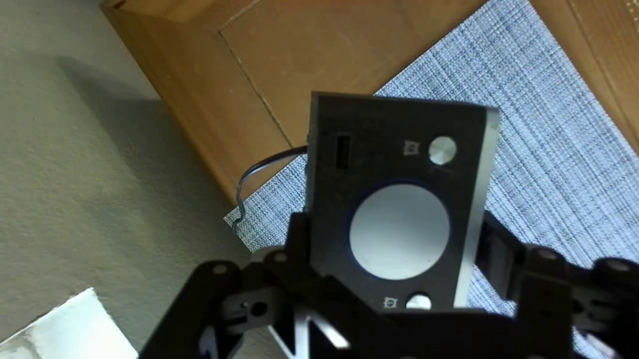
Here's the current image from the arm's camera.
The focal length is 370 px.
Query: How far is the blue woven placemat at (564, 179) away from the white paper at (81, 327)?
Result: Going straight from the blue woven placemat at (564, 179) to the white paper at (81, 327) covers 419 mm.
